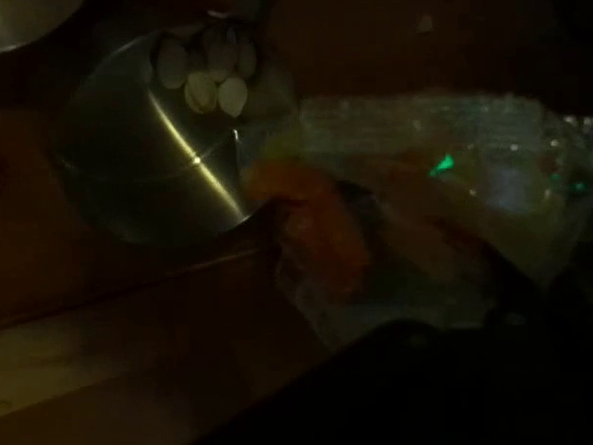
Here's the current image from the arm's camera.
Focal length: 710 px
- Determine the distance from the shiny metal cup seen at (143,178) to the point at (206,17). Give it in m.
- About 0.061 m
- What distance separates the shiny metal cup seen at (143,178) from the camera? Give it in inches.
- About 10.3 in
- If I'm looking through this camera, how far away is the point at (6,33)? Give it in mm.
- About 203 mm
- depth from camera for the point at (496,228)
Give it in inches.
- About 5.8 in
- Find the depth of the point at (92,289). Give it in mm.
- About 327 mm
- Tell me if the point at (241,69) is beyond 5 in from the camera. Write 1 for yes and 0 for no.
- 1
